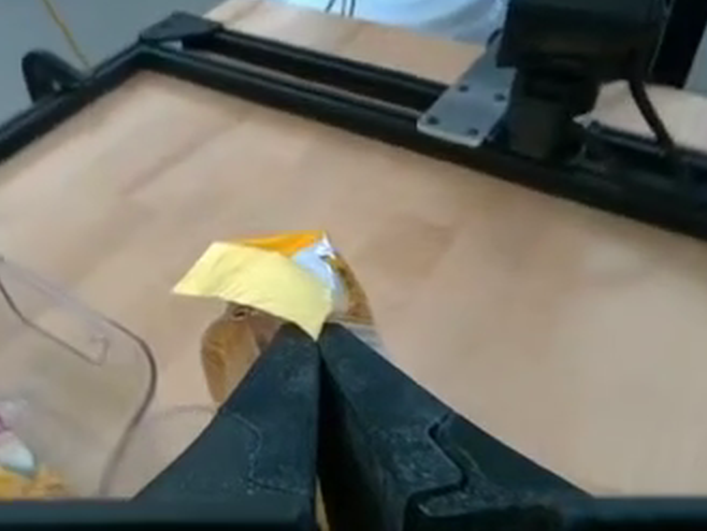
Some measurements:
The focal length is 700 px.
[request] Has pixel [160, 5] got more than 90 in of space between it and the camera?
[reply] Yes
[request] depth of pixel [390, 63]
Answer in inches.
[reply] It's about 25.5 in away.
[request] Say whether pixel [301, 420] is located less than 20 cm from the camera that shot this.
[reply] Yes
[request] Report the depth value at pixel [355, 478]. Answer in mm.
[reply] Roughly 78 mm from the viewpoint.
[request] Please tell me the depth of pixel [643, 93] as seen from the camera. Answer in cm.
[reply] That's 47.3 cm.
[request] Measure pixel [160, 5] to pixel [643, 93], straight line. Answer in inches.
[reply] Somewhere around 112.3 in.
